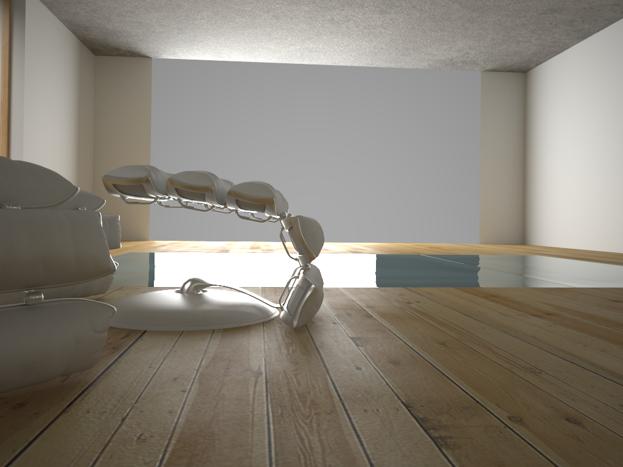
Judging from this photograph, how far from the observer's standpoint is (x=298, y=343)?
49.7 inches

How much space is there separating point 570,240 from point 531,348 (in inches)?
232

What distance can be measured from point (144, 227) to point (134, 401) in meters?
6.64

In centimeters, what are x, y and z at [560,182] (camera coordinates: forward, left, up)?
(677, -312, 43)

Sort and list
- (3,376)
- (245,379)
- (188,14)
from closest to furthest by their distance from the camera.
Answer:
(3,376)
(245,379)
(188,14)

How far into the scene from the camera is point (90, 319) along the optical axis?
924 mm

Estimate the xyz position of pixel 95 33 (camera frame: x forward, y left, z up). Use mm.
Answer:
(6305, 2529, 2148)

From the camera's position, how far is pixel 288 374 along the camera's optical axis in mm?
1005

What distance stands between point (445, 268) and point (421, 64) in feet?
15.4

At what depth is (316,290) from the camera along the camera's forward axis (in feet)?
4.51

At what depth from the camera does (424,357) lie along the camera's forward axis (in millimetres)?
1146

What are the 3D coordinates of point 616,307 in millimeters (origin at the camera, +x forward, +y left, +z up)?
(1879, -1063, -314)

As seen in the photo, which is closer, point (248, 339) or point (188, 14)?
point (248, 339)

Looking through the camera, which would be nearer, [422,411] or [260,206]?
[422,411]

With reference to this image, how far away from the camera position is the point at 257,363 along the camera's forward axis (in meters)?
1.08

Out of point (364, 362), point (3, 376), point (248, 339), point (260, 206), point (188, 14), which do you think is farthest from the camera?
point (188, 14)

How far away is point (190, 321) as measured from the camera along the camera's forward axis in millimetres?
1411

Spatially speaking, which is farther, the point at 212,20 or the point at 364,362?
the point at 212,20

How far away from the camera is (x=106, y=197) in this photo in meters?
7.15

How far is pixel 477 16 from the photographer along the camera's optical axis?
5.63 metres

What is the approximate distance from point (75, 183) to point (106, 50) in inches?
71.1

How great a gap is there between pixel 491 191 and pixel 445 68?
186 cm

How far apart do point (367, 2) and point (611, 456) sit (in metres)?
5.22
